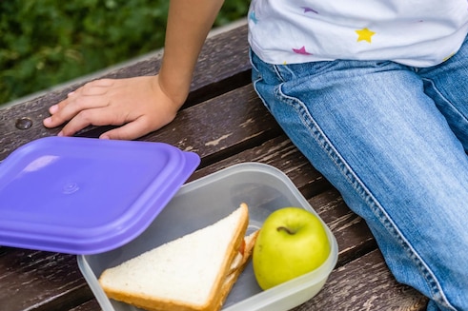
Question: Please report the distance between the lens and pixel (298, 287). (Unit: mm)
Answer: Approx. 824 mm

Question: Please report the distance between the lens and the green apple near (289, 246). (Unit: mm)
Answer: Approx. 818 mm

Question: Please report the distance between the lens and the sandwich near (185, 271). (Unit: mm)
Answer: Approx. 848 mm

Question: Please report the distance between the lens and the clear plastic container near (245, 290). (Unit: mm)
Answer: Approx. 883 mm

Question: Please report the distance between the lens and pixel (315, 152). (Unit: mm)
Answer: Approx. 946 mm

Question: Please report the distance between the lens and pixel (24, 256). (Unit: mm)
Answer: Approx. 904 mm

